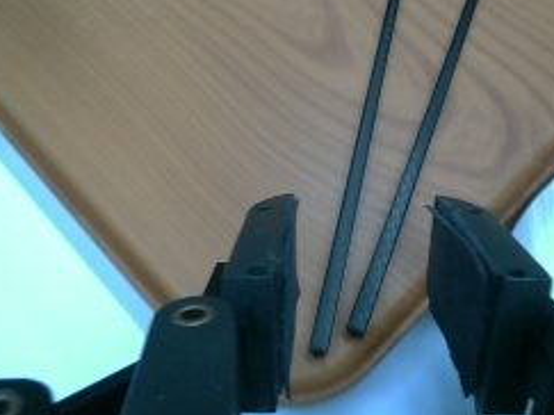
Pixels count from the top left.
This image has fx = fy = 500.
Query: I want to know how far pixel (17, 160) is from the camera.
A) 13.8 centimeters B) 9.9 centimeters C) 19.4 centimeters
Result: C)
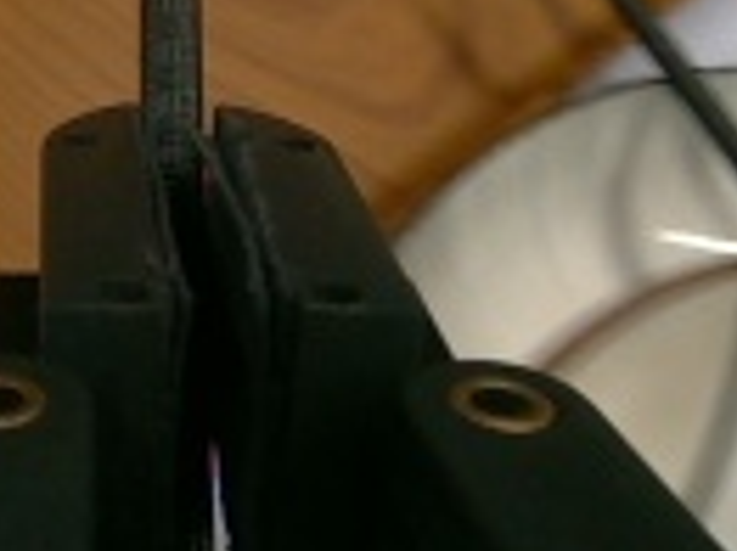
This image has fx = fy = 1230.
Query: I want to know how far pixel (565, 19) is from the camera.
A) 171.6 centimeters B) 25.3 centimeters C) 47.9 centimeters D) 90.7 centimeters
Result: B)
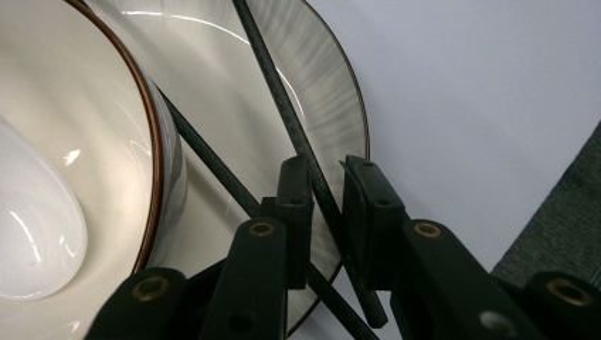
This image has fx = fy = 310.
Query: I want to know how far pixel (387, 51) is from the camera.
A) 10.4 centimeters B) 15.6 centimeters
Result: B)
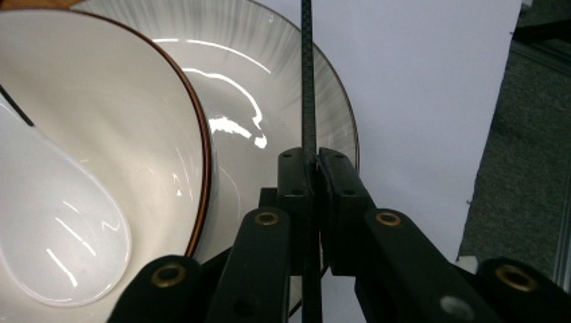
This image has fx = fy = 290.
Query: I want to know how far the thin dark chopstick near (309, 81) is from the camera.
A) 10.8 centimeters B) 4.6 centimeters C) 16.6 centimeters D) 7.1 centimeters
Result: A)
